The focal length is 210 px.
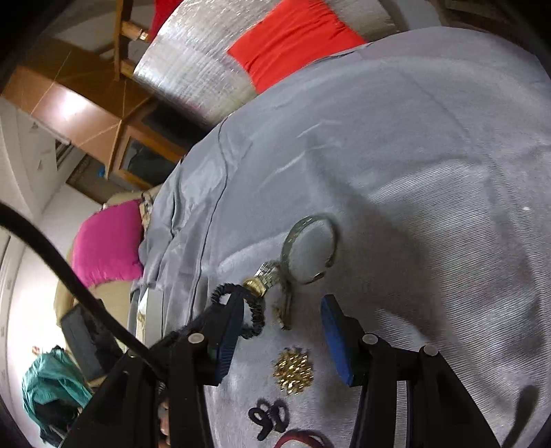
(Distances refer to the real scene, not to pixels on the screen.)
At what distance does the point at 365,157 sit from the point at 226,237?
0.23 meters

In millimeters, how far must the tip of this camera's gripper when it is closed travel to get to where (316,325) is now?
43

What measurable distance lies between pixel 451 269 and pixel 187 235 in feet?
1.62

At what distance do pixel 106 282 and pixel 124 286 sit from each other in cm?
9.9

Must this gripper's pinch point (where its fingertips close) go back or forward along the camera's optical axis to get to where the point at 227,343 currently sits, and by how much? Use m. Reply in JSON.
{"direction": "back", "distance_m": 0.048}

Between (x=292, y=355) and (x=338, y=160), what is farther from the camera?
(x=338, y=160)

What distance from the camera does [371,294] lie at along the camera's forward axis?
0.423ft

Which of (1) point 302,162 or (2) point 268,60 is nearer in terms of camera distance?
(1) point 302,162

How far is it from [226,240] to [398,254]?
25.3 cm

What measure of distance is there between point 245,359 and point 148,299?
13.00 inches

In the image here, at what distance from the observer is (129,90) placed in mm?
652

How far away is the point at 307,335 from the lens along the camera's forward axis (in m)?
0.15

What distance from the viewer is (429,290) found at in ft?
0.33

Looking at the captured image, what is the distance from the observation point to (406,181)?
0.459ft

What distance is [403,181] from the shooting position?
0.465 ft

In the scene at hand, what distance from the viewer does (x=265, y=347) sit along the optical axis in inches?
6.89

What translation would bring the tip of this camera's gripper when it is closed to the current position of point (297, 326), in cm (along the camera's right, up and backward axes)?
(1.4, -3.2, -3.3)

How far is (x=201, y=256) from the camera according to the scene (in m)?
0.37

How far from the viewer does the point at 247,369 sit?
0.18 meters

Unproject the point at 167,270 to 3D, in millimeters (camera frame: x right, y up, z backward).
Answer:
(-278, -72, -476)

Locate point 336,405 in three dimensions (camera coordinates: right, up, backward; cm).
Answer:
(3.9, -11.0, -10.7)

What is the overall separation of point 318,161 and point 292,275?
0.14m

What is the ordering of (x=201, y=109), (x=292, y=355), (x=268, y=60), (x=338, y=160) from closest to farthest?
(x=292, y=355) < (x=338, y=160) < (x=268, y=60) < (x=201, y=109)

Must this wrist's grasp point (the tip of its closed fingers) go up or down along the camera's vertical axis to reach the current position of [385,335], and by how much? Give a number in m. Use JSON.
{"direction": "down", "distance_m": 0.022}

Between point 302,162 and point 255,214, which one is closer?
point 302,162

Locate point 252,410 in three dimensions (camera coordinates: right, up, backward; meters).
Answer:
(-0.022, -0.145, -0.138)

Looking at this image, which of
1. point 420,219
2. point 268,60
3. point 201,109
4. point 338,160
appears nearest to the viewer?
point 420,219
